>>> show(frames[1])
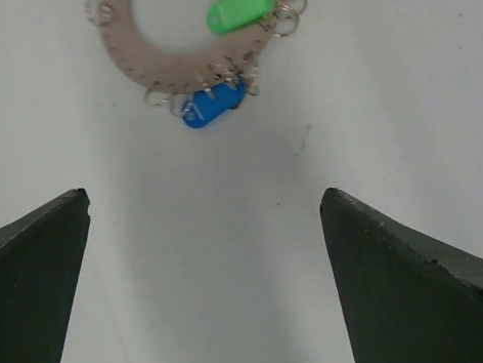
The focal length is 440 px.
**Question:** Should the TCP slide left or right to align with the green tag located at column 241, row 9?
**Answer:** It's right for the green tag located at column 241, row 9.

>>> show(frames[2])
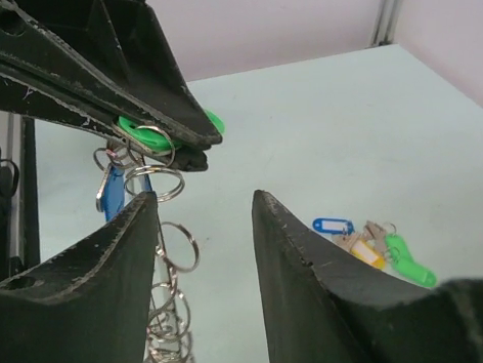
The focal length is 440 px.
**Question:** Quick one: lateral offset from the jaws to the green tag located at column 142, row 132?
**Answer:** It comes to 2.2 centimeters left.

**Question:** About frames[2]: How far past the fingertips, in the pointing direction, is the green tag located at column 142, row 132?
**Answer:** Roughly 2.3 centimeters ahead of the tips.

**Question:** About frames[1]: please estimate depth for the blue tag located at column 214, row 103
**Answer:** Somewhere near 29.4 centimeters.

